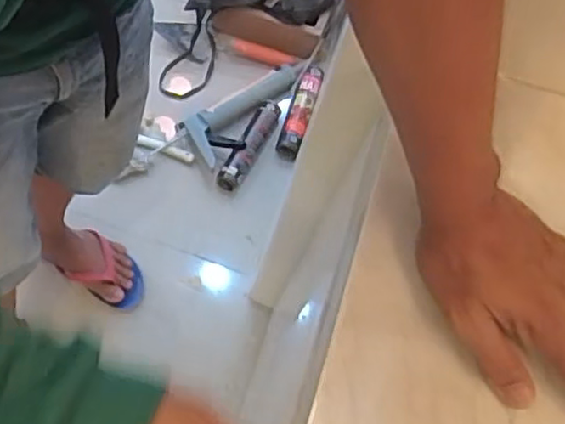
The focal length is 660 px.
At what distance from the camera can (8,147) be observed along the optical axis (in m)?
0.669

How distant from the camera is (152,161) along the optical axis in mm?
1366

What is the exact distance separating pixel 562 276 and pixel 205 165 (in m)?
0.971

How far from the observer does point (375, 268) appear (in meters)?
0.489

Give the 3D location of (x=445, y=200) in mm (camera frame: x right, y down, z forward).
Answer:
(99, -10, 458)

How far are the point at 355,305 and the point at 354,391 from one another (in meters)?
0.055

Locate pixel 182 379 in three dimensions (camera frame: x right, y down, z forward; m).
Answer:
(-0.192, 0.306, 1.243)

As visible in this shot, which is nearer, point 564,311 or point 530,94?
point 564,311

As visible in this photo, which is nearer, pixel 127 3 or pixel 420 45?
pixel 420 45

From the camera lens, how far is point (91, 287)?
4.124ft

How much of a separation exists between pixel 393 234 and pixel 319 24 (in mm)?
1026

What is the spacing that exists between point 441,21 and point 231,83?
1.100 meters

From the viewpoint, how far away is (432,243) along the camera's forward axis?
1.541 ft

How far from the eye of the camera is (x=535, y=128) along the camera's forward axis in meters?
0.560

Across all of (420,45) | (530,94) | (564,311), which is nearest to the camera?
(420,45)

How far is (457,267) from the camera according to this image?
1.518 feet

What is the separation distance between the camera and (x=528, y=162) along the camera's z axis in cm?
55.1

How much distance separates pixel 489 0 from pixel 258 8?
1.097 metres

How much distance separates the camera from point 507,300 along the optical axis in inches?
18.18

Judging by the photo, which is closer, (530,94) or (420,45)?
(420,45)

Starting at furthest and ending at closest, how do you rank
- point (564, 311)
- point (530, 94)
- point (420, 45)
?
point (530, 94), point (564, 311), point (420, 45)

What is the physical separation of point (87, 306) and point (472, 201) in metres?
0.953

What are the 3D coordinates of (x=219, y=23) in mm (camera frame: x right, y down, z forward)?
(-142, -418, 1442)
